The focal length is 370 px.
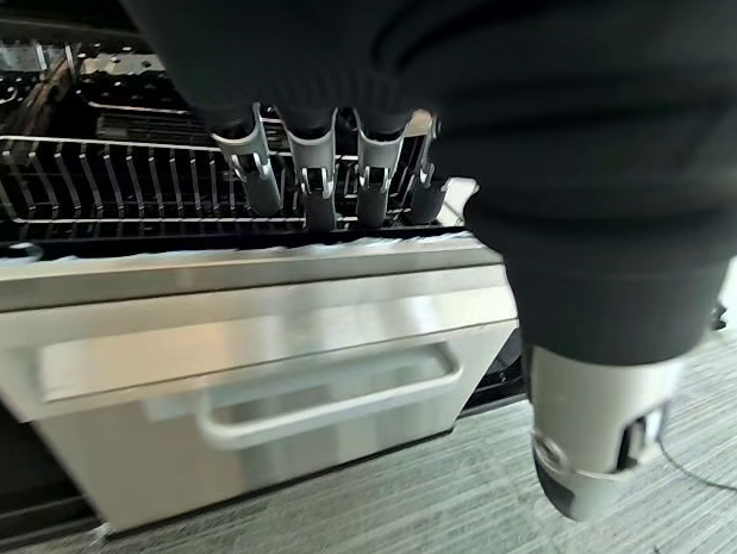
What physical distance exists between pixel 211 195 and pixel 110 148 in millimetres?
109

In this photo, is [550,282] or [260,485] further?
[260,485]

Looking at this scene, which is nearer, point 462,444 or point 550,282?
point 550,282

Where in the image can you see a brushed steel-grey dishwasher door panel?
[249,374]

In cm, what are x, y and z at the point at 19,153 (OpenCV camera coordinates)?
(-33.8, -11.9, 37.3)

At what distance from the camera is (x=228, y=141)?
126 mm

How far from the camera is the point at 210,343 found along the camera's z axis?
0.529 feet

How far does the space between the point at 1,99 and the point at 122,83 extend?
0.163 metres

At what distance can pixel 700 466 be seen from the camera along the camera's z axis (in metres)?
0.924

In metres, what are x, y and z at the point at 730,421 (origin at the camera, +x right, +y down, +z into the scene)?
(1.108, 0.442, 1.091)

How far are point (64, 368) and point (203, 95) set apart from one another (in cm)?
12.7

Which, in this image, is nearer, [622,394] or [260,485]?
[622,394]

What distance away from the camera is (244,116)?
4.44 inches

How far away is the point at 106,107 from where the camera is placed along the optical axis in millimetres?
636

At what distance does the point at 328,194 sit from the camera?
155 millimetres

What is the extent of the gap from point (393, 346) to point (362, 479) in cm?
57.2

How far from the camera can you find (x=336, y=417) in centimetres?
19.5

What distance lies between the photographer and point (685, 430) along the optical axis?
1015 mm
